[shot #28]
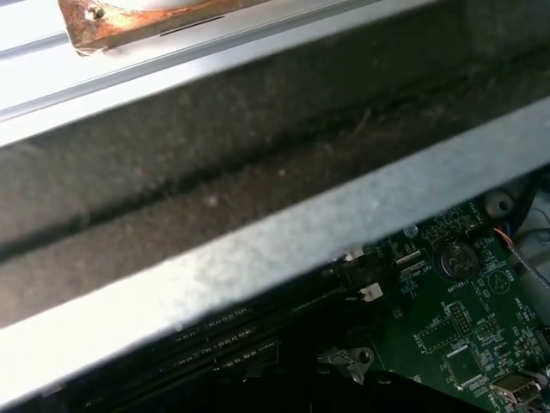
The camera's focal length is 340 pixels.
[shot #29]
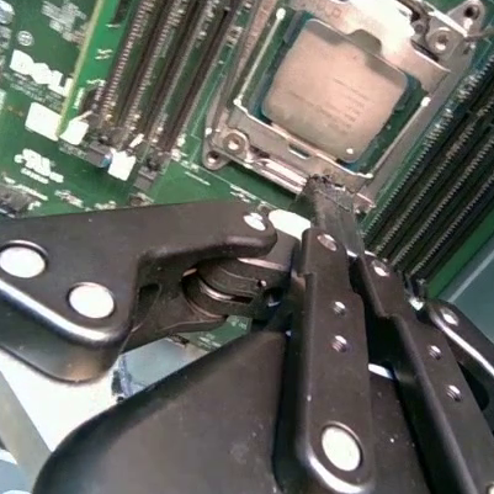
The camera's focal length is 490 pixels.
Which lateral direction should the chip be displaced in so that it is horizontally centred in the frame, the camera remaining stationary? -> Left.
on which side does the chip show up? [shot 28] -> Right.
